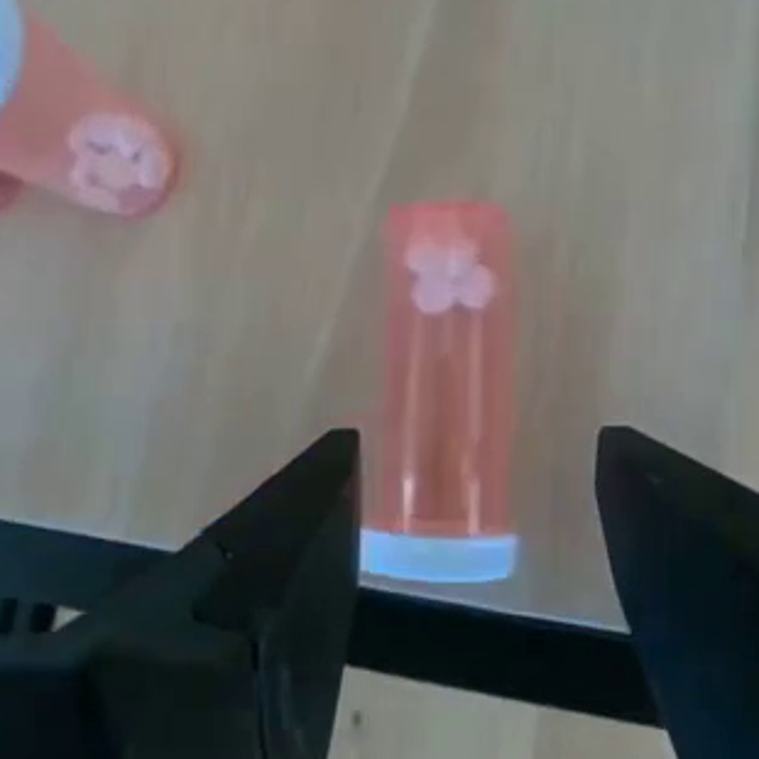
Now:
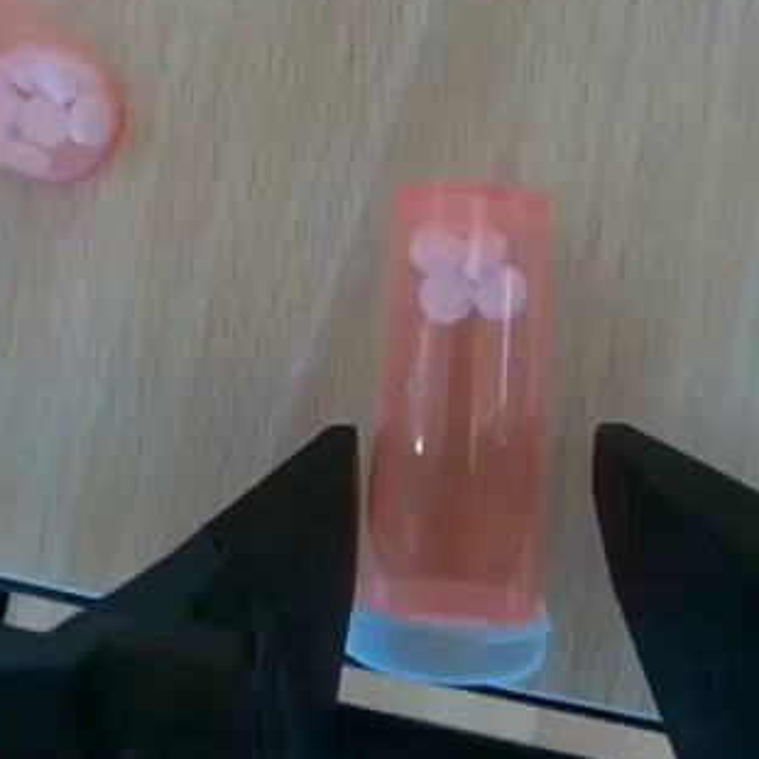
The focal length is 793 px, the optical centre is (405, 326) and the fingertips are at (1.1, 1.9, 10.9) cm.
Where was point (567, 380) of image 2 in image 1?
[530, 355]
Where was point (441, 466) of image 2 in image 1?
[429, 427]
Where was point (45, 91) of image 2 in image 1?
[116, 148]
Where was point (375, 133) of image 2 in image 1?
[376, 163]
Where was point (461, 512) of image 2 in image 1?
[445, 462]
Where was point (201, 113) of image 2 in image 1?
[237, 152]
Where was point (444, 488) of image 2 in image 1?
[431, 444]
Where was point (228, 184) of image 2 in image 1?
[257, 212]
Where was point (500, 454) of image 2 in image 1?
[474, 416]
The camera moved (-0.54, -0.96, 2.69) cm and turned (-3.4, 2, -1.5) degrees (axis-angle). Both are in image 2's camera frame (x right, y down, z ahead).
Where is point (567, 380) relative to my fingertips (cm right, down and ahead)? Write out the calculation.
In image 1: (530, 355)
Lens distortion: small
With the camera's turn undone = (530, 355) rotated by (3.4, -2, 1.5) degrees = (502, 311)
Parallax in y = 311 − 380 = -69 px
Pixels from centre = 311 − 326 = -15 px
Depth = (focal length × move down − pixels from centre × move ahead) / parallax = (793 × (-0.96) − (-15) × 2.69) / (-69) = (-761.28 − (-40.35)) / (-69) = -720.93 / (-69) = 10.4 cm
Right of the camera = (x − centre x) × depth / focal length = (567 − 405) × 10.4 / 793 = 2.1 cm
Down from the camera = (y − centre y) × depth / focal length = (380 − 326) × 10.4 / 793 = 0.7 cm
From the fingertips = (right, down, depth) − fingertips = (2.1, 0.7, 10.4) − (1.1, 1.9, 10.9) = (1.0, -1.2, -0.5) cm
Between the fingers? maybe
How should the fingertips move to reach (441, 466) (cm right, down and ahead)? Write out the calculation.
In image 1: (429, 427)
Lens distortion: small
With the camera's turn undone = (429, 427) rotated by (3.4, -2, 1.5) degrees = (399, 380)
Parallax in y = 380 − 466 = -86 px
Pixels from centre = 380 − 326 = 54 px
Depth = (focal length × move down − pixels from centre × move ahead) / parallax = (793 × (-0.96) − 54 × 2.69) / (-86) = (-761.28 − 145.26) / (-86) = -906.54 / (-86) = 10.5 cm
Right of the camera = (x − centre x) × depth / focal length = (441 − 405) × 10.5 / 793 = 0.5 cm
Down from the camera = (y − centre y) × depth / focal length = (466 − 326) × 10.5 / 793 = 1.9 cm
From the fingertips = (right, down, depth) − fingertips = (0.5, 1.9, 10.5) − (1.1, 1.9, 10.9) = (-0.6, 0.0, -0.4) cm
Between the fingers? yes
